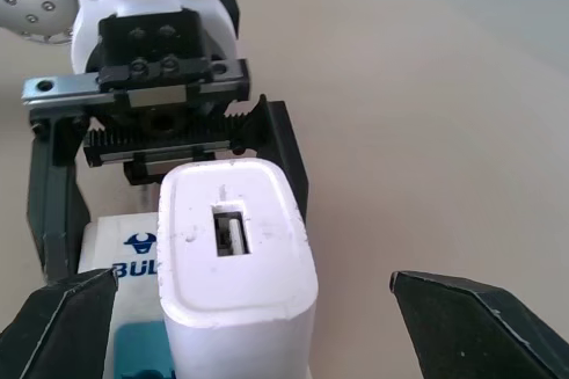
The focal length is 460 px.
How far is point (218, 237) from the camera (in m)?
0.09
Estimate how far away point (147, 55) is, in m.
0.15
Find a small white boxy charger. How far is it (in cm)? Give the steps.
Position in the image: (236, 265)
Edge pixels: (164, 317), (315, 301)
Size in pixels = √((315 - 164)² + (317 - 301)²) = 152 px
Physical size ≈ 2.5 cm
Distance from the camera = focal length · physical size / size in pixels = 460 · 2.5 / 152 = 7.6 cm
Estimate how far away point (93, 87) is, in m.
0.15
